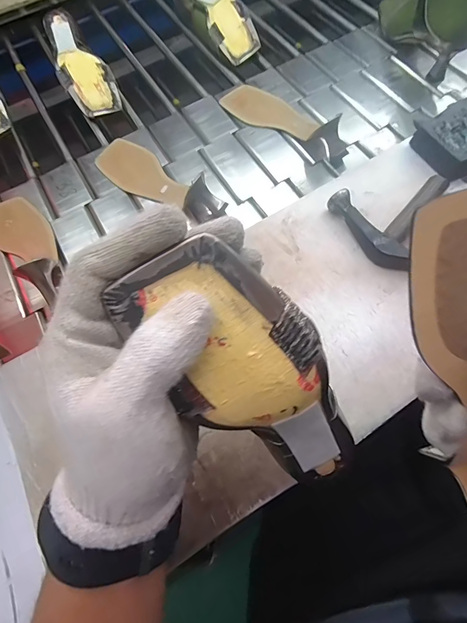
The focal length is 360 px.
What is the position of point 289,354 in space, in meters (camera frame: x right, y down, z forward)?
(0.029, 0.022, 0.182)

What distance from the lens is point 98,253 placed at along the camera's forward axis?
0.528ft

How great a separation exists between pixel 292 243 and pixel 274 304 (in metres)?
0.255

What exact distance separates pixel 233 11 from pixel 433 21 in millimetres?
327

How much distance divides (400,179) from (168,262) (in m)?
0.386

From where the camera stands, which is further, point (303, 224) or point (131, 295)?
point (303, 224)

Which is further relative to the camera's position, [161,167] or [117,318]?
[161,167]

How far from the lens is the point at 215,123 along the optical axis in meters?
0.569

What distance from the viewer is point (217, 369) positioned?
0.179 meters

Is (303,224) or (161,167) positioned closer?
(303,224)

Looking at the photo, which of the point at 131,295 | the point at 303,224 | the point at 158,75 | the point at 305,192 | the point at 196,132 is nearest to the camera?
the point at 131,295

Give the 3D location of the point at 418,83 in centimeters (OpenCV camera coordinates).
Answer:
(31.5, -38.8, 58.9)

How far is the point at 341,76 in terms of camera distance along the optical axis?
59.4cm

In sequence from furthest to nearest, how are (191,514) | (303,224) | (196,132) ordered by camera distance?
(196,132), (303,224), (191,514)

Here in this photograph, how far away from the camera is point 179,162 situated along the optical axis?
1.777ft

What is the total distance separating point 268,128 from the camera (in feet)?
1.823

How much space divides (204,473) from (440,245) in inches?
10.57

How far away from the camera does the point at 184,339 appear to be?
5.92 inches

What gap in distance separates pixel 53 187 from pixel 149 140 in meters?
0.167

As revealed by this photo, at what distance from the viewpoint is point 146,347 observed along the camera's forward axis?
5.76 inches

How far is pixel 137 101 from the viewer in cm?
86.2

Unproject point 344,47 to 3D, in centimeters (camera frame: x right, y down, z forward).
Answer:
(20.1, -47.8, 62.4)

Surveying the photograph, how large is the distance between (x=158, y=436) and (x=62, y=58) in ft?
2.190
